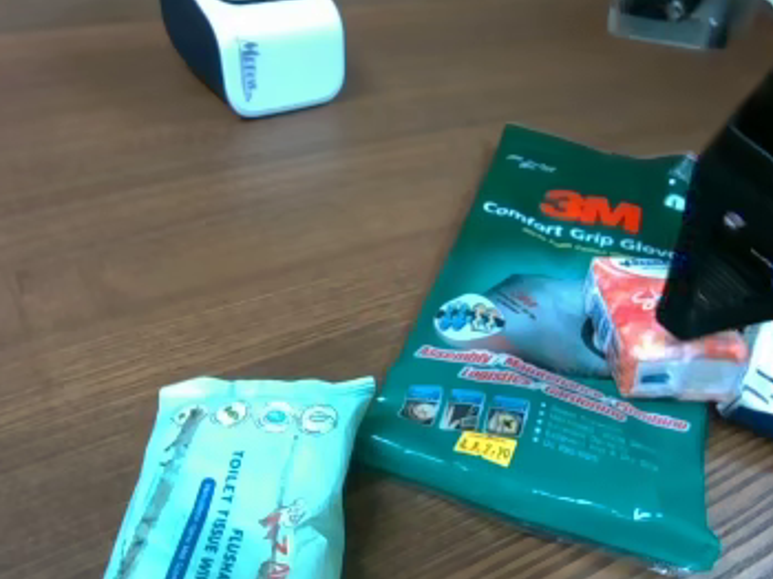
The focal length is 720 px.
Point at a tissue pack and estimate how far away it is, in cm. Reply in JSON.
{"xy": [663, 341], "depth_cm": 29.0}
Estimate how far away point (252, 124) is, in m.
0.46
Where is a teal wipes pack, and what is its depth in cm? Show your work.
Pixel: (230, 540)
Endpoints: (117, 538), (338, 567)
Size in the image = √((338 - 117)² + (567 - 538)²) = 223 px
True size ≈ 6.5 cm
Depth = focal length · true size / size in the image = 720 · 6.5 / 223 = 21.0 cm
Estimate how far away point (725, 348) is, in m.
0.29
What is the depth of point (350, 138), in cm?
46.1
